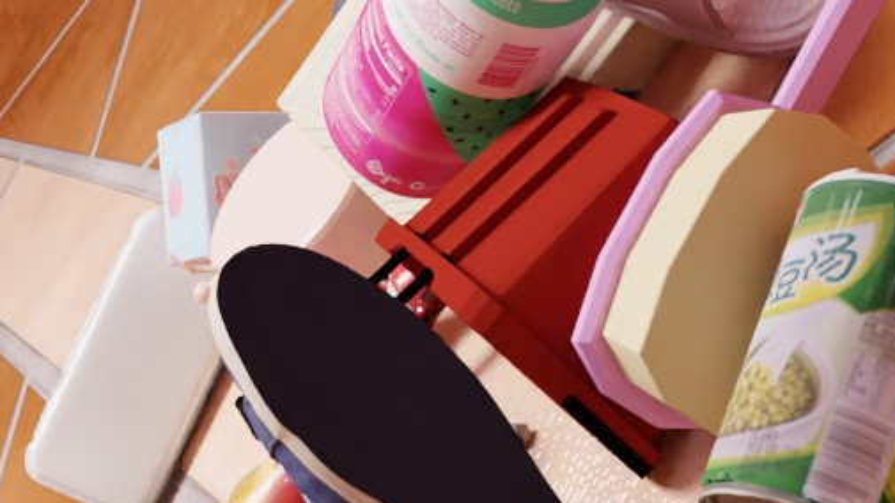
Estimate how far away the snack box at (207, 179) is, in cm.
107.0
